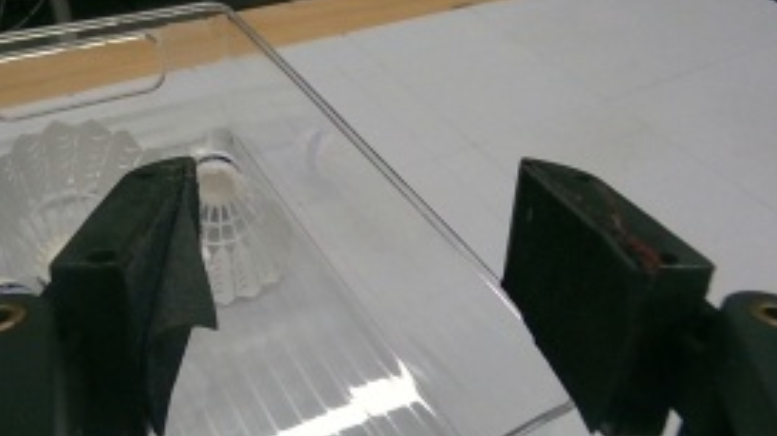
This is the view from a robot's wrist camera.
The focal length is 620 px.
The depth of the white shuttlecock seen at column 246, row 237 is 29.2 cm.
